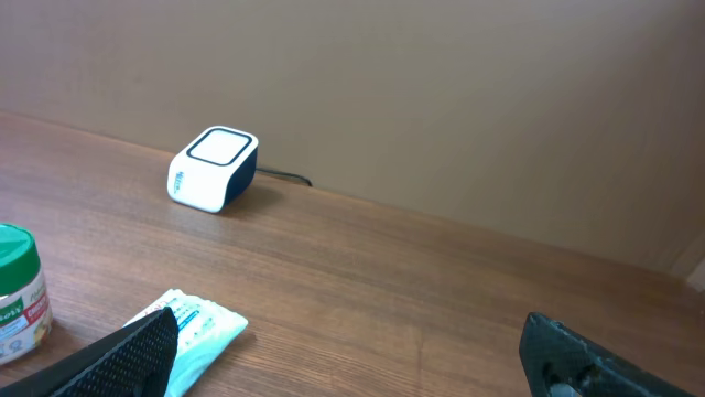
the jar seen at (25, 310) sideways correction (cm):
left by 22.3
approach-axis distance from the fingertips to the jar seen at (25, 310) (cm):
11.6
